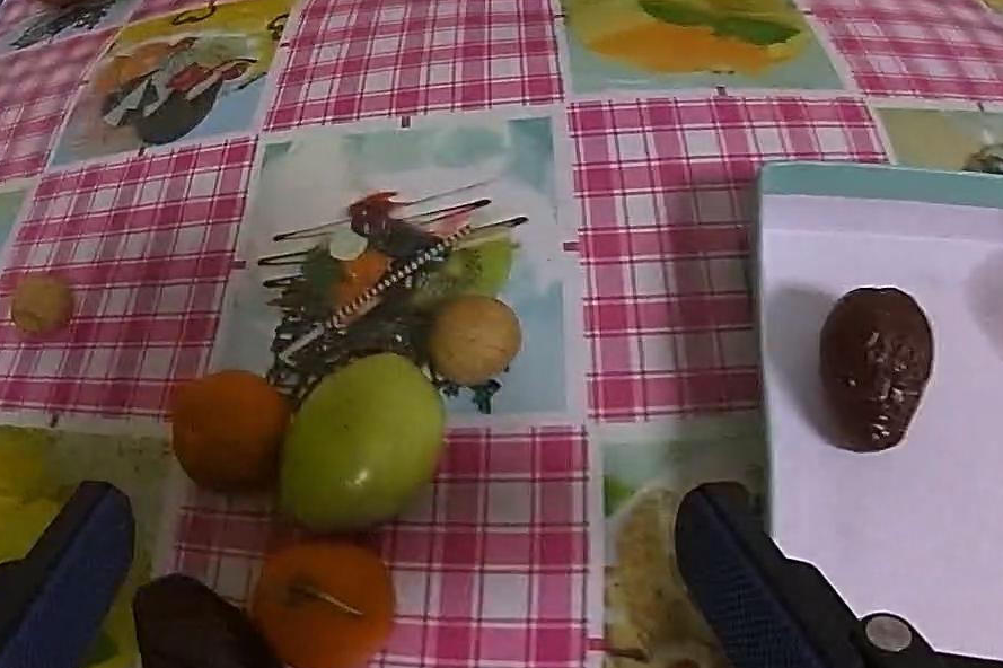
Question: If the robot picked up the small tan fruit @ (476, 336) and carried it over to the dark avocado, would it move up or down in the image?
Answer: Down

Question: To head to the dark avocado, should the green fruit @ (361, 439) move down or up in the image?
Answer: Down

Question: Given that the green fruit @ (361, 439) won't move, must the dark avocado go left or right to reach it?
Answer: Right

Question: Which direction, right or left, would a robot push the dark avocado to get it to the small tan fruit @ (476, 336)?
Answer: Right

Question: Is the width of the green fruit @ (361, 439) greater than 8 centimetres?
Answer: No

